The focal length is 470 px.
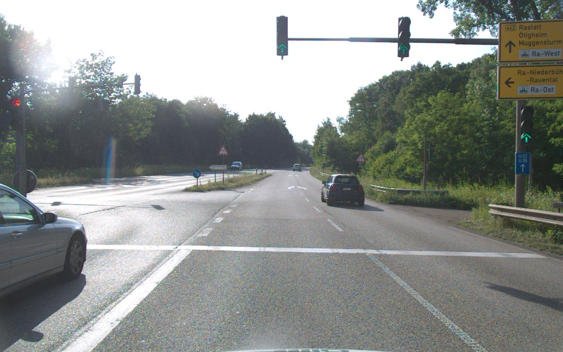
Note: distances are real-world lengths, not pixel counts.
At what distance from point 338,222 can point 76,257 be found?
9.19 m

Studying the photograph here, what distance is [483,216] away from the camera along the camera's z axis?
15450 mm

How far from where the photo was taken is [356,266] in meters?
7.87

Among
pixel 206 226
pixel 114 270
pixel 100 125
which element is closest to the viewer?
pixel 114 270

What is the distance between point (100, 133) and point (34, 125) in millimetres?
11360

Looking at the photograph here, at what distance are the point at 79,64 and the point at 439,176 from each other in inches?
1626

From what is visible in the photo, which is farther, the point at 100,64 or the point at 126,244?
the point at 100,64

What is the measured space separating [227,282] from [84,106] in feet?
173

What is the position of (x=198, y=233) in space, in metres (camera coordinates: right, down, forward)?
(-2.10, 1.37, 11.40)

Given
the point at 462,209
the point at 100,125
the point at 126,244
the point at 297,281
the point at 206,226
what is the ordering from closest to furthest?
the point at 297,281
the point at 126,244
the point at 206,226
the point at 462,209
the point at 100,125

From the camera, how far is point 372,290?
6.20 meters

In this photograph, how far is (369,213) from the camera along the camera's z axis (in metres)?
18.4

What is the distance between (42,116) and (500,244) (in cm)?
4567

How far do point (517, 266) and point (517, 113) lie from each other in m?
32.4

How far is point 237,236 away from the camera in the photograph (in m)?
11.1

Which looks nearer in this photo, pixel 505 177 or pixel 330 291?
pixel 330 291

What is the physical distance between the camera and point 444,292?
6191 millimetres

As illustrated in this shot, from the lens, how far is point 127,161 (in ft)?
209

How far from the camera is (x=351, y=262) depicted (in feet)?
27.0

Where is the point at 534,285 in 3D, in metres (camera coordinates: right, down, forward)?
(3.53, 1.53, 6.74)

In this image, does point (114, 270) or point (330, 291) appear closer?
point (330, 291)

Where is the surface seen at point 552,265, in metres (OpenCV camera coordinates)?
(4.71, 1.57, 8.37)

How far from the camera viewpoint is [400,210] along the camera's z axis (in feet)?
65.7
